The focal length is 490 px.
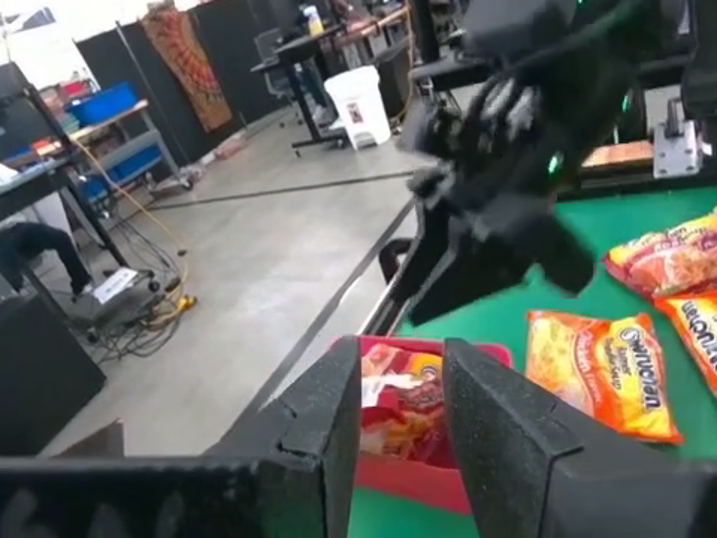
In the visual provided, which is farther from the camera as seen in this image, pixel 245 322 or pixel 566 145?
pixel 245 322

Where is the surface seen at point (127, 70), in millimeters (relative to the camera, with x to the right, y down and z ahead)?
(-2478, -2124, 5169)

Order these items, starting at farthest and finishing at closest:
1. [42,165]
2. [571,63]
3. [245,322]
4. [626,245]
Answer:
1. [42,165]
2. [245,322]
3. [626,245]
4. [571,63]

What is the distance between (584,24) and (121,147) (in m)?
5.098

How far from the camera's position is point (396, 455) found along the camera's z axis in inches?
14.19

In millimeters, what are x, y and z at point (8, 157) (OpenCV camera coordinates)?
(-1952, -620, 2671)

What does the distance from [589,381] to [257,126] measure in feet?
20.640

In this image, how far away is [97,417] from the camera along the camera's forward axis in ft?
7.275

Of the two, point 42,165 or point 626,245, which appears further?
point 42,165

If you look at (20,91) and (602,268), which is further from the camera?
(20,91)

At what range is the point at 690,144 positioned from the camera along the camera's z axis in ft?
2.208

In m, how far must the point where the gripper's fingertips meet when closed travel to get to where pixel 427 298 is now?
0.205

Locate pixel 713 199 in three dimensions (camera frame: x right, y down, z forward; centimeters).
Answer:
(43.3, -8.5, 58.6)

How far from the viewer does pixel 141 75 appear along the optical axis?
5241 mm

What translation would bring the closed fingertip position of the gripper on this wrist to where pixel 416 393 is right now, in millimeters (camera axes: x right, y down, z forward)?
(34, 76, 264)

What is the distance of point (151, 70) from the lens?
210.34 inches

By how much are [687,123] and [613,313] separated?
1.388 feet

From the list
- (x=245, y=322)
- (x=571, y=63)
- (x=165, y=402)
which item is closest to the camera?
(x=571, y=63)

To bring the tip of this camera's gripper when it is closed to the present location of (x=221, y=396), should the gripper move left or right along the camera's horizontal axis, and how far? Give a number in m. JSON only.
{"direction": "left", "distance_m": 0.586}

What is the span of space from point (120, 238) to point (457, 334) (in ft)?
13.410

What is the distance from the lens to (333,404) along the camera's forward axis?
72 mm

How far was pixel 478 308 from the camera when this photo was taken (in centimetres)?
56.7

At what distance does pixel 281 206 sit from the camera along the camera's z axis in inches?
148.10

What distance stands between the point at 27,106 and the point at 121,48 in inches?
114.28

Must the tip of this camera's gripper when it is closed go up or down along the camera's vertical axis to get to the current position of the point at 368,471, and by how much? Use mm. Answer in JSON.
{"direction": "down", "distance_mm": 145}

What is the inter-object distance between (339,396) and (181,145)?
237.40 inches

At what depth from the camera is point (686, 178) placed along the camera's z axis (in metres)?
0.619
